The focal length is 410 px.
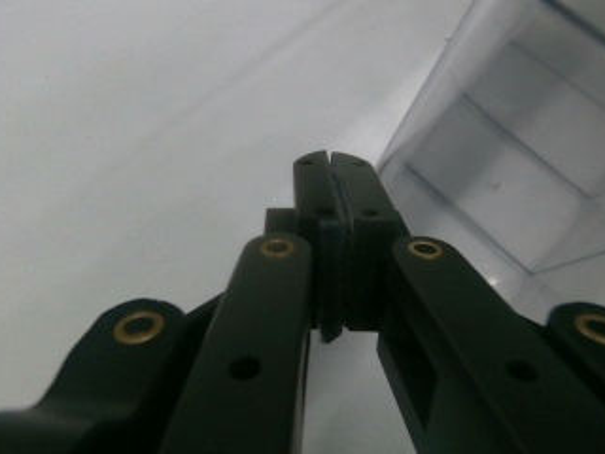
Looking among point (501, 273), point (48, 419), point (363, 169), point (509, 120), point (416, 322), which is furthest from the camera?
point (509, 120)

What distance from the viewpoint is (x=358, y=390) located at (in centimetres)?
12.2

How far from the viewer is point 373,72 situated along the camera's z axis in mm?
161

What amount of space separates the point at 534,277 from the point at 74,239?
152mm

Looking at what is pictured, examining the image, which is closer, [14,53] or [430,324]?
[430,324]

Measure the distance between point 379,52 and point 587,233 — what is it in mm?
104

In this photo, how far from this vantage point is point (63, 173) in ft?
0.443

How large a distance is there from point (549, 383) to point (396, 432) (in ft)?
0.260

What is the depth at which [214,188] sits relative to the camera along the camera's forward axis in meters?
0.139

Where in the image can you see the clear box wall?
[553, 142]

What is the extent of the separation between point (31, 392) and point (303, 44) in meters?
0.149

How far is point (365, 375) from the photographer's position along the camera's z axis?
4.88 inches

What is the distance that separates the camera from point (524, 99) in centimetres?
16.4

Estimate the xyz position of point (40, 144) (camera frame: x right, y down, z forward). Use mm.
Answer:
(-88, -28, 137)

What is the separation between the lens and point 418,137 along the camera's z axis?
0.154m

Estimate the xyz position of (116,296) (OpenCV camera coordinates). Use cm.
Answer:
(-5.7, 2.1, 12.4)

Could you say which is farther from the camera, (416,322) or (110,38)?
(110,38)

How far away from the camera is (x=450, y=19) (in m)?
0.174
